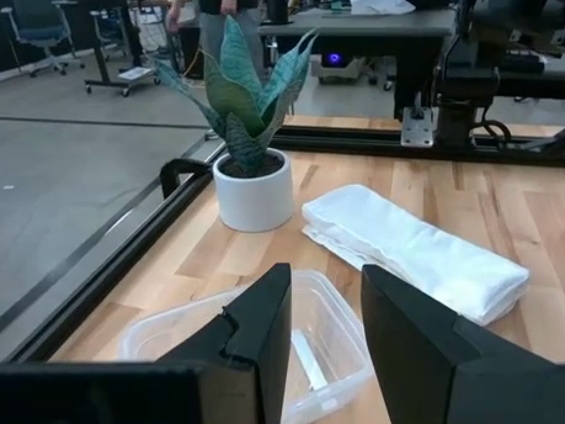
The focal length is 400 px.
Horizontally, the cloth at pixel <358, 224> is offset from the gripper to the right.
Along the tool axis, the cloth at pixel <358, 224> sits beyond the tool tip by 32.2 centimetres.
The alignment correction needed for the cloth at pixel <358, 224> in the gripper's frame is 6.6 centimetres right and 11.4 centimetres down.
